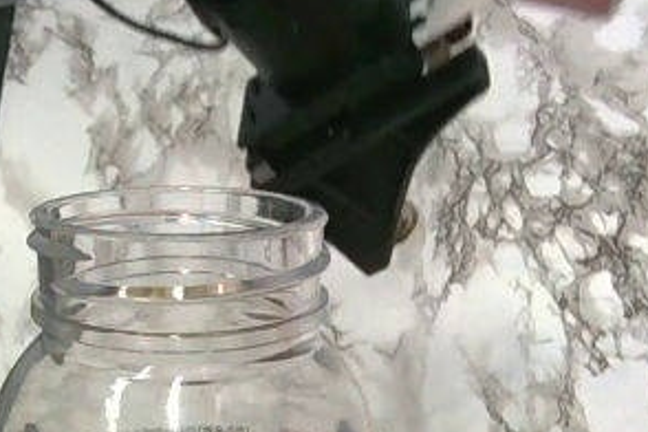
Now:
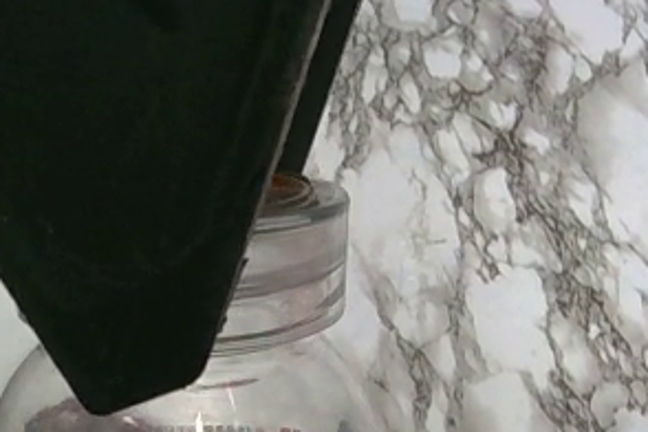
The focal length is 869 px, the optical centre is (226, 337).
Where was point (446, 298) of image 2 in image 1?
[555, 392]
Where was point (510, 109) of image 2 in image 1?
[612, 217]
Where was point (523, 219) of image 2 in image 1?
[631, 315]
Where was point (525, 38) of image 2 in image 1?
[625, 154]
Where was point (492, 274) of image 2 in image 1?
[602, 367]
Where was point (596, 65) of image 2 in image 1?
out of view
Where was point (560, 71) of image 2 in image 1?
out of view
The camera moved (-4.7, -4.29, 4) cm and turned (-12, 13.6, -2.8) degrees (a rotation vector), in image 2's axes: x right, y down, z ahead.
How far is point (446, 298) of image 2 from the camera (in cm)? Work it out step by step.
Same point in image 1: (555, 392)
Lens distortion: small
With the camera's turn undone = (555, 392) rotated by (12, -13.6, 2.8) degrees = (337, 221)
Parallax in x = 337 - 446 = -109 px
Pixels from centre = 337 - 226 = 111 px
Depth = (focal length · move right - pixels from centre · move ahead) / parallax = (869 · (-4.7) - 111 · 4) / (-109) = (-4084.3 - 444) / (-109) = -4528.3 / (-109) = 41.5 cm
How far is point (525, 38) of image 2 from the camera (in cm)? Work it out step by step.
Same point in image 1: (625, 154)
Lens distortion: small
With the camera's turn undone = (625, 154) rotated by (12, -13.6, 2.8) degrees = (425, -10)
Parallax in x = 425 - 525 = -100 px
Pixels from centre = 425 - 226 = 199 px
Depth = (focal length · move right - pixels from centre · move ahead) / parallax = (869 · (-4.7) - 199 · 4) / (-100) = (-4084.3 - 796) / (-100) = -4880.3 / (-100) = 48.8 cm
